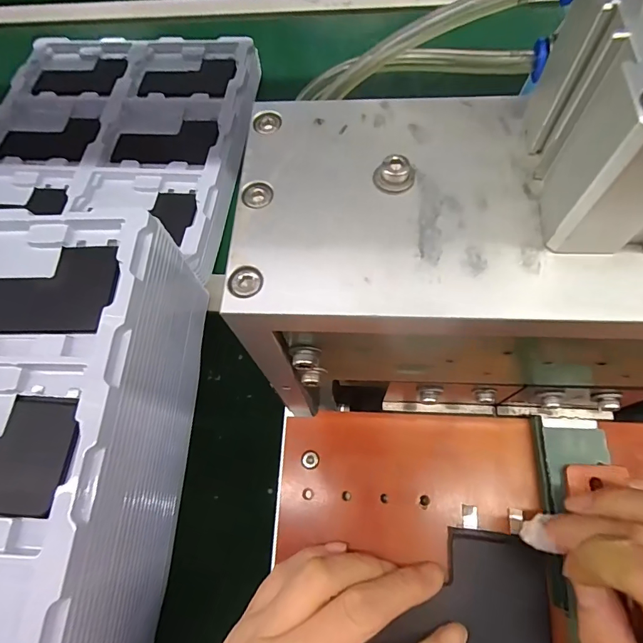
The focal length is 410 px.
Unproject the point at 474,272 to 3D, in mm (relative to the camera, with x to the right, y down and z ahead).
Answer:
(41, -13, 109)

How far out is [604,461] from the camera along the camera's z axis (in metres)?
0.203

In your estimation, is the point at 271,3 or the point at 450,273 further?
the point at 271,3

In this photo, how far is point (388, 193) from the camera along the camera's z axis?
4.79 inches

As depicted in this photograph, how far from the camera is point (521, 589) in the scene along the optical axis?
19.0 cm

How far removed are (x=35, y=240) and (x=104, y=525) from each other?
0.192m

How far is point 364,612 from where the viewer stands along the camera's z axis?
0.164 m

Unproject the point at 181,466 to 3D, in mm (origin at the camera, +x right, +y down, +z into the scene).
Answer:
(-111, 115, 325)

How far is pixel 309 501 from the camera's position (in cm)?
21.3

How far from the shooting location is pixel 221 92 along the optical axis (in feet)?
1.476

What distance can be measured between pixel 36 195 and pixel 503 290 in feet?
1.549

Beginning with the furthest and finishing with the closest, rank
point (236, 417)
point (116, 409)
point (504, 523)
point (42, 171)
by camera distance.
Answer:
point (42, 171) > point (236, 417) > point (116, 409) > point (504, 523)

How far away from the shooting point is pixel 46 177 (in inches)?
16.64

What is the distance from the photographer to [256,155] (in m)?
0.129

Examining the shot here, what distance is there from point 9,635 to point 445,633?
0.211 meters

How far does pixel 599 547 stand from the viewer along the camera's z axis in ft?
0.478

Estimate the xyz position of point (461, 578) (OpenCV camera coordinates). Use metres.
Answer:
(0.066, 0.121, 0.193)

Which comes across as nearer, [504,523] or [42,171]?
[504,523]

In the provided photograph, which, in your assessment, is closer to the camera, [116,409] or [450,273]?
[450,273]

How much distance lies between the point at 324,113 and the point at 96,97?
1.526 ft

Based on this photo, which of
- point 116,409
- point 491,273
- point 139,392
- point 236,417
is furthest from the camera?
point 236,417

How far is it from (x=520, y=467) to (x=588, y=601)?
0.061 meters

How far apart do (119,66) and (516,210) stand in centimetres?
54.6
